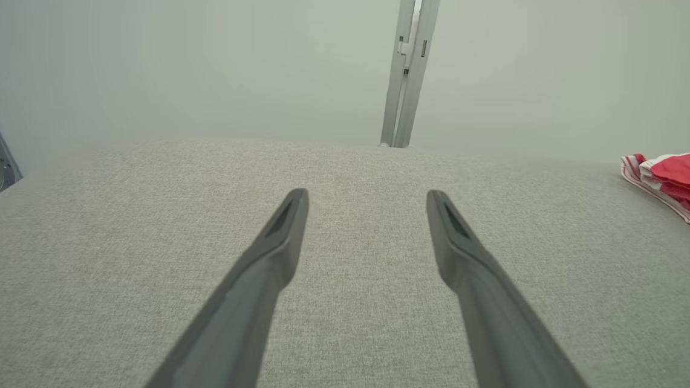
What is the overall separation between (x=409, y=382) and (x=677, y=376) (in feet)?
0.65

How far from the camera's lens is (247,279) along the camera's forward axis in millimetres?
69

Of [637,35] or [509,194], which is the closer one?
[509,194]

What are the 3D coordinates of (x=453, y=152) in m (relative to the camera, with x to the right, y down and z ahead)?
(0.177, -0.068, 0.471)

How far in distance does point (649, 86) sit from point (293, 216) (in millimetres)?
1073

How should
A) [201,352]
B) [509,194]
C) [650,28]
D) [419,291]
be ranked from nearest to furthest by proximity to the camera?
[201,352], [419,291], [509,194], [650,28]

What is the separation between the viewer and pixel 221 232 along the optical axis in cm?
26.9

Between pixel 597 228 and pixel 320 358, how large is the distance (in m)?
0.33

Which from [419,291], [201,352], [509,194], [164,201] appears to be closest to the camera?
[201,352]

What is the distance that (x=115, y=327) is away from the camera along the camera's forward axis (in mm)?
196

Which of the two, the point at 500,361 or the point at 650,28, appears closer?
the point at 500,361

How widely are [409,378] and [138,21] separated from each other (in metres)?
0.80

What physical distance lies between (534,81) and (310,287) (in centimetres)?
76.7

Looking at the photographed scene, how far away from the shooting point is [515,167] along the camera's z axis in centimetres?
43.8

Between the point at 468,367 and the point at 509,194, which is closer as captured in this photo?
the point at 468,367

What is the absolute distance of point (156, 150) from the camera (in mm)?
402

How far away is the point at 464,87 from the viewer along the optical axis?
698mm

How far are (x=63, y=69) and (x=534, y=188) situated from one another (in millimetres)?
980

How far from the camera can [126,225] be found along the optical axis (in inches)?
10.72

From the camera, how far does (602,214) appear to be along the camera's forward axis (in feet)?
1.11

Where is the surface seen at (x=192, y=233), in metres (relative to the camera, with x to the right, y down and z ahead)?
(-0.135, 0.035, 0.267)

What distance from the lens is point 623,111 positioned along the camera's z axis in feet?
2.44

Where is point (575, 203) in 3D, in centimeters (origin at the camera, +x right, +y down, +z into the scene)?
(28.9, 1.3, 35.2)
